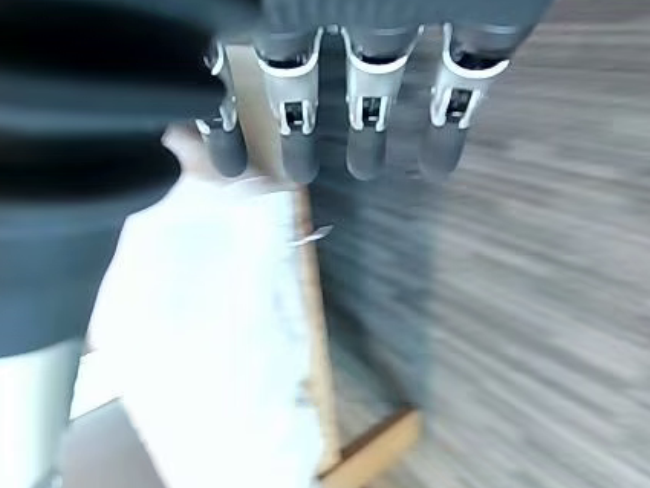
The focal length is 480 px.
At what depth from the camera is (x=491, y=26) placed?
9.1 centimetres

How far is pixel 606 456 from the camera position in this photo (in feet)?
2.852

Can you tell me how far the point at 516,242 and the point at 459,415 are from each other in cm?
49.8

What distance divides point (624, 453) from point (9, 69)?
1024 mm

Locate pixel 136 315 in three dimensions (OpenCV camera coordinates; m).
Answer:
(-0.271, 0.104, 0.674)

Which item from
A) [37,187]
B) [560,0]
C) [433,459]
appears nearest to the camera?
[37,187]

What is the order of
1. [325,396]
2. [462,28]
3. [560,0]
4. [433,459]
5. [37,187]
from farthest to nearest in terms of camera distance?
[433,459] → [325,396] → [560,0] → [462,28] → [37,187]

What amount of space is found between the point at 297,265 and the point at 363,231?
0.392 metres

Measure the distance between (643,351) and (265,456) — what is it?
0.644 meters

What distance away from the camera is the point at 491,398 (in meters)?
1.039

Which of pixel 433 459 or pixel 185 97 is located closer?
pixel 185 97

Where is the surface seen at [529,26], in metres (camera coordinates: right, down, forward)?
(0.039, -0.042, 0.096)

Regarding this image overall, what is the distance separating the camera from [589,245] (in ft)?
2.472

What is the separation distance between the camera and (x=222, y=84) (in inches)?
2.96

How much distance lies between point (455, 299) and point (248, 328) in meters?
0.470

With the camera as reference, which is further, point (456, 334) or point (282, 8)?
point (456, 334)

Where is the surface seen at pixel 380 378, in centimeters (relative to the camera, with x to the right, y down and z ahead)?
(15.3, 38.1, 135.9)

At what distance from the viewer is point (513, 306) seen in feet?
2.968

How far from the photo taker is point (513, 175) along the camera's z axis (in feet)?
2.652

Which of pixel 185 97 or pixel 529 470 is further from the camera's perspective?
pixel 529 470

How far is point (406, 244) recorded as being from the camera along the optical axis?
3.500ft

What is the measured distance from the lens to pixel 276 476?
907mm

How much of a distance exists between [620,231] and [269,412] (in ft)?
2.034
